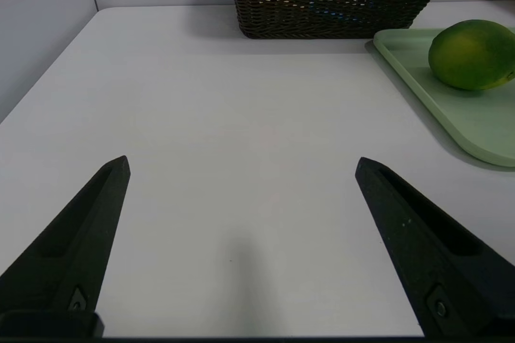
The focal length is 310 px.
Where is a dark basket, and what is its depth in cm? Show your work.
Location: (328, 19)
Opposite edges: (237, 19), (414, 19)
Size in the image = 414 − 237 = 177 px
Physical size ≈ 23.9 cm
Depth = focal length × physical size / size in the image = 310 × 23.9 / 177 = 41.9 cm
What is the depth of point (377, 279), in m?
0.182
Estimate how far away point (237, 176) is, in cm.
24.6
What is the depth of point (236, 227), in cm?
21.2
